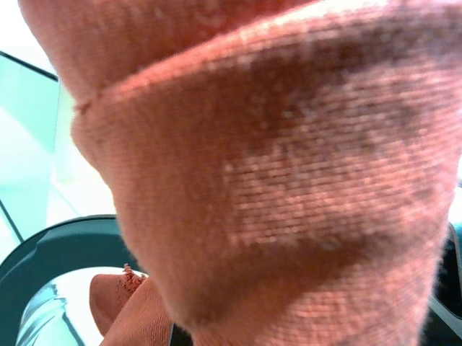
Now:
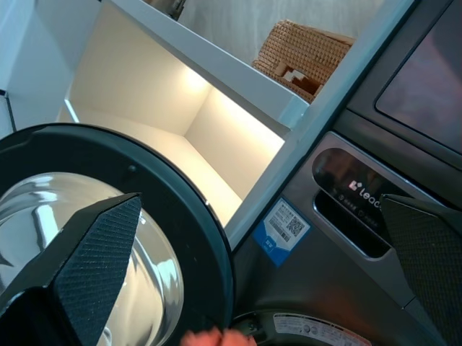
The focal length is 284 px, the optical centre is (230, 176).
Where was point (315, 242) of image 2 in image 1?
hidden
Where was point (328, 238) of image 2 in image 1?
hidden
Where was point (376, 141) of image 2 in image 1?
hidden
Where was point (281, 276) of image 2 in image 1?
hidden
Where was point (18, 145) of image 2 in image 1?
[24, 260]
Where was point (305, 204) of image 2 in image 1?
hidden
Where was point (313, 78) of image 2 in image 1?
hidden
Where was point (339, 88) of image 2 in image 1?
hidden
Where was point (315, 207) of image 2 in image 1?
hidden
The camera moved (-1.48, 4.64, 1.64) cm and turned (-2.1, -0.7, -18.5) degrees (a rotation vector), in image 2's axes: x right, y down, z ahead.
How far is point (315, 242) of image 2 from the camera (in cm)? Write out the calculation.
Match in image 1: hidden, so can't triangulate
Depth by eye ≈ 34.8 cm
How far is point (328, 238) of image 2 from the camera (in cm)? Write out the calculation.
Match in image 1: hidden, so can't triangulate
Depth by eye ≈ 33.9 cm
